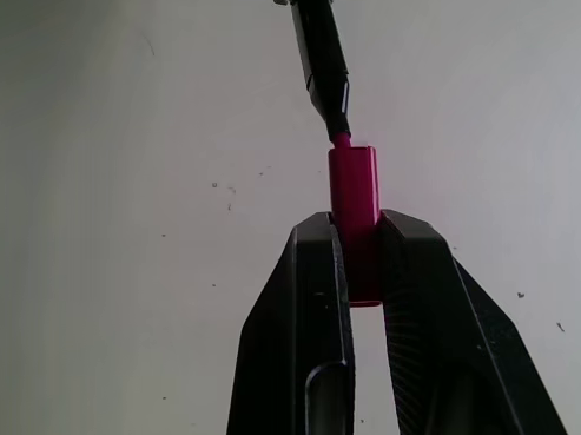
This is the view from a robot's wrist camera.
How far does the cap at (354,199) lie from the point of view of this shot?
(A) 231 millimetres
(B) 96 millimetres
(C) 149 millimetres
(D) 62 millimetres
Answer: B
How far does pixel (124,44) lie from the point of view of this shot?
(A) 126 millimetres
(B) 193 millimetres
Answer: B
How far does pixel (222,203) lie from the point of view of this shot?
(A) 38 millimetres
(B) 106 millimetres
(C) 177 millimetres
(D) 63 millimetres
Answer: C
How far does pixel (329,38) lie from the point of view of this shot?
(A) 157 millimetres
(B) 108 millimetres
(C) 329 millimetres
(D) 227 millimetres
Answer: B
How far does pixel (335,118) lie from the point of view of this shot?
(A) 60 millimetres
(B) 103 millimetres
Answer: B
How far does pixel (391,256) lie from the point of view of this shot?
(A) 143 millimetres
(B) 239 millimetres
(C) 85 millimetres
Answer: C
